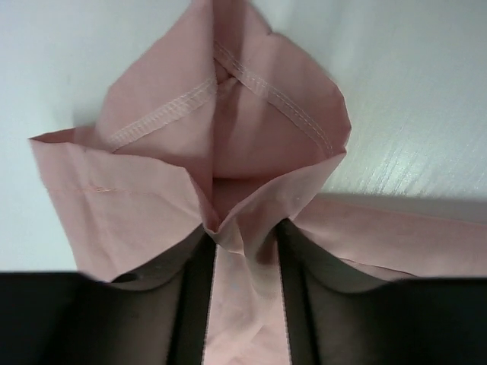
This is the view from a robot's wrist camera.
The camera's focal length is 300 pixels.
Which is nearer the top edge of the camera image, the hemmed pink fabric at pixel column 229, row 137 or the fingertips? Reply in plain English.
The hemmed pink fabric at pixel column 229, row 137 is closer to the top edge than the fingertips.
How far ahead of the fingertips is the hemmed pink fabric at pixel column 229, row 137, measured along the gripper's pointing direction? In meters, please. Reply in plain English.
The forward offset of the hemmed pink fabric at pixel column 229, row 137 from the gripper's fingertips along the tool axis is 0.028 metres.
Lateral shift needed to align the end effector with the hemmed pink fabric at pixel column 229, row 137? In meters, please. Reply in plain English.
To line the gripper up with the hemmed pink fabric at pixel column 229, row 137, it needs to move 0.007 metres left.
